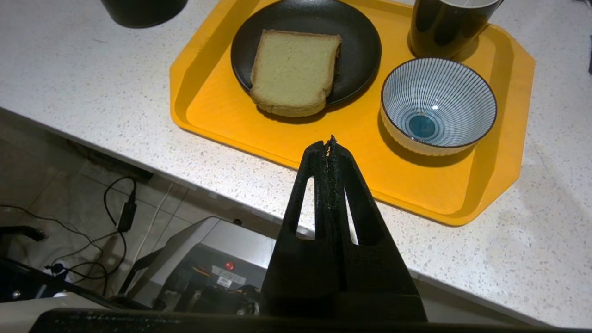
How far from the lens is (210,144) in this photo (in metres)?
0.373

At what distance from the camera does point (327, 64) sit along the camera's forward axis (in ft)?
1.243

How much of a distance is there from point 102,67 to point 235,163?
0.881ft

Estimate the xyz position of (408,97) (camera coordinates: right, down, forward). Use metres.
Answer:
(0.132, -0.082, 0.348)

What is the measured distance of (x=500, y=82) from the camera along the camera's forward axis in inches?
14.15

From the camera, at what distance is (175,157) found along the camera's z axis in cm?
36.9

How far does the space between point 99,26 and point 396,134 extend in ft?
1.605

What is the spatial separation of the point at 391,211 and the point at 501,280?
4.85 inches

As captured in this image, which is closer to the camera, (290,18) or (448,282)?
(448,282)

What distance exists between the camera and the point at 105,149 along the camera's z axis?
384mm

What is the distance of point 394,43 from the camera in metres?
0.415

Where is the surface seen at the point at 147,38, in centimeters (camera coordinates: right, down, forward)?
(-22.8, -19.8, 45.5)

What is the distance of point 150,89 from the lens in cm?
41.6

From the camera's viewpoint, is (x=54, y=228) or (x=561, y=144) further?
(x=54, y=228)

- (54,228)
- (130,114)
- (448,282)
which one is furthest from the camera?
(54,228)

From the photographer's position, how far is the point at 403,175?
0.340 m

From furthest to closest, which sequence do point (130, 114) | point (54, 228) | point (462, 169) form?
point (54, 228)
point (130, 114)
point (462, 169)

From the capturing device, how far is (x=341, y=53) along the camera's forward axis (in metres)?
0.400

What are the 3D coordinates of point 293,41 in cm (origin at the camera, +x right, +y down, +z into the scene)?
(-0.3, -16.9, 40.1)

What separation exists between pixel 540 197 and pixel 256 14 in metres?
0.433

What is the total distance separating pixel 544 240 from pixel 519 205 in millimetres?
41

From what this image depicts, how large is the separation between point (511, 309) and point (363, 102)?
0.270 metres

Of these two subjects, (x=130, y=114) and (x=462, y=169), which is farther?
(x=130, y=114)
